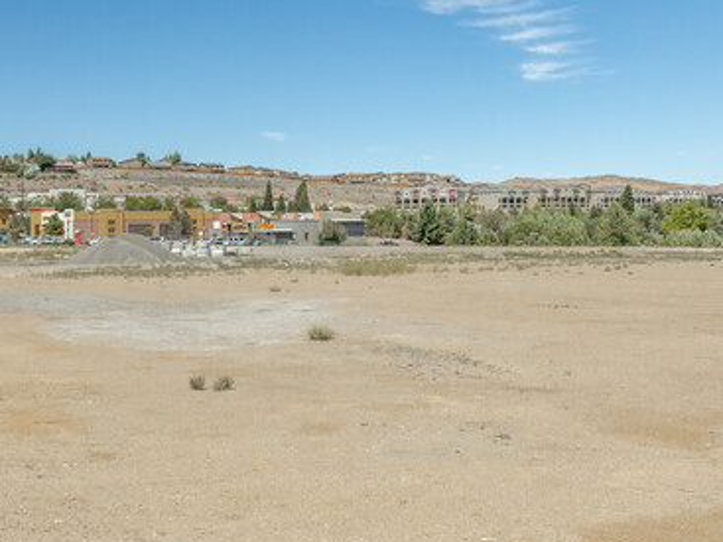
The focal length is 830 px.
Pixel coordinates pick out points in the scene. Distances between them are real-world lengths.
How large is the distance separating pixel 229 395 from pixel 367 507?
24.9 ft

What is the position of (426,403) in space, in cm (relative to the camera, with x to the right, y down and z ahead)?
(119, 250, 1616)

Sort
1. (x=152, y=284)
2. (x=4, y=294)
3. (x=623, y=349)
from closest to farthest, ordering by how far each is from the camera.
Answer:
1. (x=623, y=349)
2. (x=4, y=294)
3. (x=152, y=284)

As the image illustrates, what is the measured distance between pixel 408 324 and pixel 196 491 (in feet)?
68.1

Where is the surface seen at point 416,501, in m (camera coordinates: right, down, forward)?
(0.60, 2.63, 9.77)

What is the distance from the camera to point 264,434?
13.2 m

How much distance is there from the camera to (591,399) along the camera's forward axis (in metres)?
16.9

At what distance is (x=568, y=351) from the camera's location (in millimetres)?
23629

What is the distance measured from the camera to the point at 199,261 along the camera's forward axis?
7541 centimetres

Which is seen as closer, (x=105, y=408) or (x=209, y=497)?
(x=209, y=497)

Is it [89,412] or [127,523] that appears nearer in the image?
[127,523]

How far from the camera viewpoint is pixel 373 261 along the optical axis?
73225 millimetres

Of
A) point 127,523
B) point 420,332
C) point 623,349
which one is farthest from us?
point 420,332

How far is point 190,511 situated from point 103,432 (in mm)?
4688

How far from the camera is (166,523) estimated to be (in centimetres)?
859

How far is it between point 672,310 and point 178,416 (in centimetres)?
2552

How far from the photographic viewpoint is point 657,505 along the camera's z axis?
394 inches

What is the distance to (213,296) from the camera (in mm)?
41985

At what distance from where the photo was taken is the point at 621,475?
37.0 feet

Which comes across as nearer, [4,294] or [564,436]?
[564,436]

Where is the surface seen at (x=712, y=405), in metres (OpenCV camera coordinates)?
(6.42, 2.46, 16.44)

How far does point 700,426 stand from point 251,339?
1443cm

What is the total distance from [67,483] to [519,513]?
5297 mm
